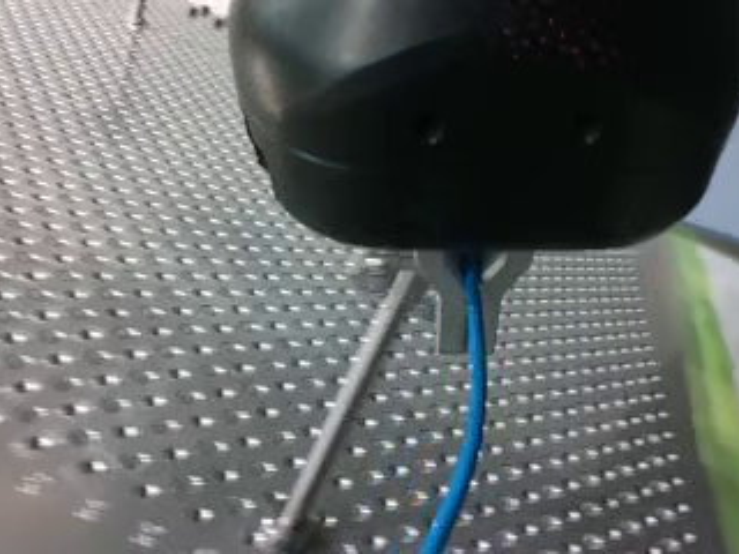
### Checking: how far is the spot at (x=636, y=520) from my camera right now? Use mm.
315 mm

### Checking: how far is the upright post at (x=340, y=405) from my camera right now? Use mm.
218 mm

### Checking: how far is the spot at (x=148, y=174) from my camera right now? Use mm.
439 mm

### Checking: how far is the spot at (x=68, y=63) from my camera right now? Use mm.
544 mm

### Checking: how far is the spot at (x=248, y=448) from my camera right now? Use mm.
273 mm

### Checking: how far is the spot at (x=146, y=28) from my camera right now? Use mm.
689 mm

